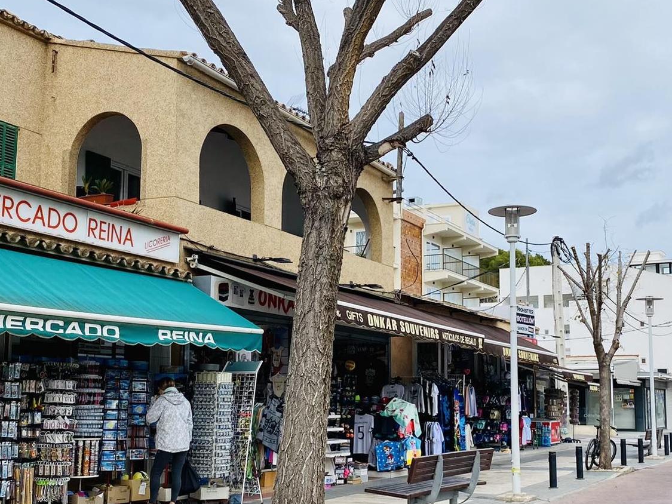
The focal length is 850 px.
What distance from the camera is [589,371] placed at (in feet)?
127

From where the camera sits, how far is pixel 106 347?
39.1ft

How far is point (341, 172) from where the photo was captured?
8.82 metres

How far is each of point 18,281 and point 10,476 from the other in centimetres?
243

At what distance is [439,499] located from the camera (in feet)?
39.6

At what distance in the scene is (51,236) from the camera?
11313 millimetres

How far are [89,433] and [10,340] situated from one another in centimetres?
165

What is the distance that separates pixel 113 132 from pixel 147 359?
4685 millimetres

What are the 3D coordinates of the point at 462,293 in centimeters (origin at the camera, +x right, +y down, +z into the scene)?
(808, 265, 5406)

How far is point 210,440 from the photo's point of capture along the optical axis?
1241cm

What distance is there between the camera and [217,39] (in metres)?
8.80

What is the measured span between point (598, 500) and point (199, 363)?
22.9 ft

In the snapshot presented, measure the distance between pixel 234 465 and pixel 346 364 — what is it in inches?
225

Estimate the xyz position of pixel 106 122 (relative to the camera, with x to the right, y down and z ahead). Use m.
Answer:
(-3.96, -2.23, 15.32)

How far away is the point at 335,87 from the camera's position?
29.3ft

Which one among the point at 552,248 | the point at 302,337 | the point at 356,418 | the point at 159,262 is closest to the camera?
the point at 302,337

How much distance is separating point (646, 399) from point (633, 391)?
7.32 feet

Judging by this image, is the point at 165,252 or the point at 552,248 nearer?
the point at 165,252

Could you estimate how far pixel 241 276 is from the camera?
1385 centimetres

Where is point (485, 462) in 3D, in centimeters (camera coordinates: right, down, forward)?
(243, 342, 1356)

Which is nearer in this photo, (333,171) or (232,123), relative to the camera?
(333,171)

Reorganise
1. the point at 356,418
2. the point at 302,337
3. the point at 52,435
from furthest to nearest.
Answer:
the point at 356,418 → the point at 52,435 → the point at 302,337

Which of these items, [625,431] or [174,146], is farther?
[625,431]
